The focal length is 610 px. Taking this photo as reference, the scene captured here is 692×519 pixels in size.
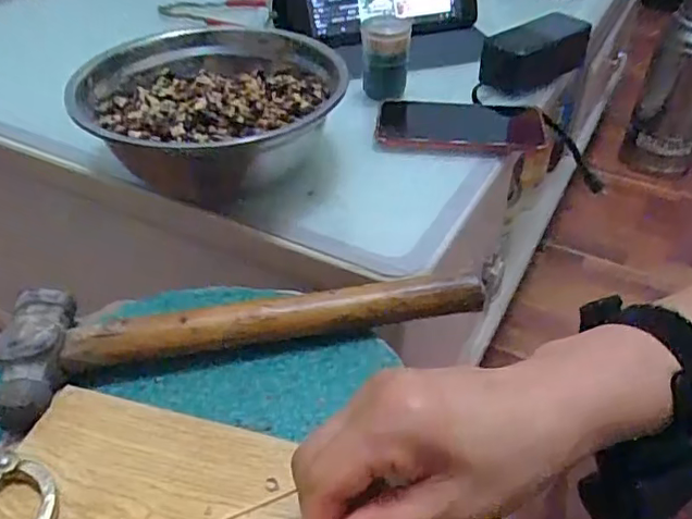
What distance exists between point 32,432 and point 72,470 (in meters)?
0.036

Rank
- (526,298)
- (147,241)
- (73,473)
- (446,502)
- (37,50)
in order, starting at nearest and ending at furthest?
(446,502)
(73,473)
(147,241)
(37,50)
(526,298)

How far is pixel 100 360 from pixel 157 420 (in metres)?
0.058

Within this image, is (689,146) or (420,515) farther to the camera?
(689,146)

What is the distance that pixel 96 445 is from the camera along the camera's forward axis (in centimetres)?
33.2

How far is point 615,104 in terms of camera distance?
1.424m

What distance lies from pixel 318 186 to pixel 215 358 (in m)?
0.185

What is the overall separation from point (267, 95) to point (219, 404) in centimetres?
25.6

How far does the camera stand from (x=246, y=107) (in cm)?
49.1

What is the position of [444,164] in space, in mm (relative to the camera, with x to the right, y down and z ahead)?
(89, -86, 549)

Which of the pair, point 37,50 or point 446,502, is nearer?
point 446,502

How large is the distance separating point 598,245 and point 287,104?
0.867 m

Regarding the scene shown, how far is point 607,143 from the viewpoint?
1.321m

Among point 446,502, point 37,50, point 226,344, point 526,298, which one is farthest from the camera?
point 526,298

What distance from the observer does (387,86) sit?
24.58 inches

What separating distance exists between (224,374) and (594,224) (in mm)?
952

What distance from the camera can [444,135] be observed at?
0.643 m

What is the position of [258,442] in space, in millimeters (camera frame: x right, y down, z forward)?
(-47, 98, 330)

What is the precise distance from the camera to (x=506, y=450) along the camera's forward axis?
234 millimetres

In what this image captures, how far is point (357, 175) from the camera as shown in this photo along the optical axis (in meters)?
0.527

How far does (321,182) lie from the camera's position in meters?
0.514

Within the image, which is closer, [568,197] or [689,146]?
[568,197]

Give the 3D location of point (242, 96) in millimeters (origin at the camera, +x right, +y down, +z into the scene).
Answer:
(-83, -131, 496)
